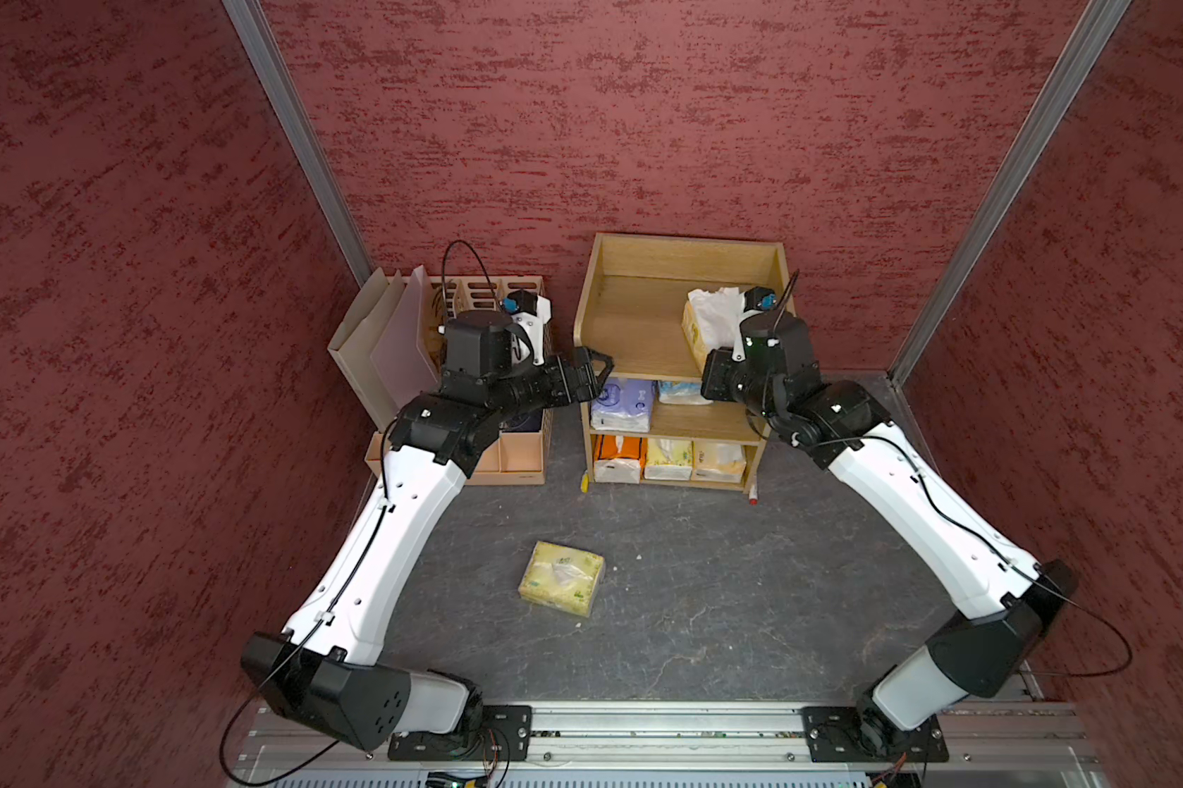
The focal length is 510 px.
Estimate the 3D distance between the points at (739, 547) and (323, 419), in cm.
79.2
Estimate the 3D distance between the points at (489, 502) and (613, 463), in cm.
26.1
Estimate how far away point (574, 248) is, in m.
1.008
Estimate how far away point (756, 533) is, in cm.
97.1
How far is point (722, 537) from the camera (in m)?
0.966
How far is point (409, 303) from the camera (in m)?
0.914
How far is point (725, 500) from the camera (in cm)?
101.9
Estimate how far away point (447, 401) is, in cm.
53.4
